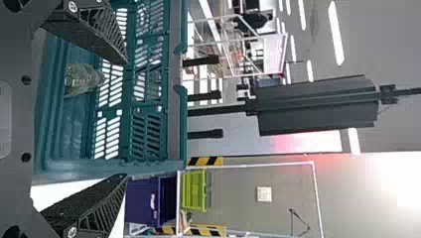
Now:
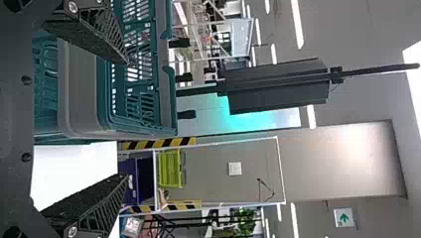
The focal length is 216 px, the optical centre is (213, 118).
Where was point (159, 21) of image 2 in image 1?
[173, 34]
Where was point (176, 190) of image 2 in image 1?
[199, 214]
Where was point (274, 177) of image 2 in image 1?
[310, 207]
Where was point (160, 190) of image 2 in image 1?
[182, 212]
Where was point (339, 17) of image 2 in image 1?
[387, 30]
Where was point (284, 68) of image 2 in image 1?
[323, 86]
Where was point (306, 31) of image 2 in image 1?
[347, 46]
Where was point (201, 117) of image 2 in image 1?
[229, 137]
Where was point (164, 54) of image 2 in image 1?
[176, 70]
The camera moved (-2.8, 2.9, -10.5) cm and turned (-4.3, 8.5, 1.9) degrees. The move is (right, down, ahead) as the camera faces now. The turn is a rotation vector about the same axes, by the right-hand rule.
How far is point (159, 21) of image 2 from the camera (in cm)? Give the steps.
Same point in image 1: (173, 34)
Lens distortion: small
Corrected for the turn = (173, 34) rotated by (4.3, -8.5, -1.9) degrees = (133, 13)
Shift in x = 133 − 159 = -26 px
Pixels from centre = 133 − 213 = -80 px
Depth = (focal length × move right − pixels from centre × move ahead) / shift = (216 × (-2.8) − (-80) × (-10.5)) / (-26) = (-604.8 − 840) / (-26) = -1444.8 / (-26) = 55.6 cm
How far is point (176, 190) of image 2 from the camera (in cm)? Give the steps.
Same point in image 1: (199, 214)
Lens distortion: small
Corrected for the turn = (199, 214) rotated by (4.3, -8.5, -1.9) degrees = (170, 198)
Shift in y = 198 − 190 = 8 px, too small to triangulate
Depth by eye ≈ 216.2 cm
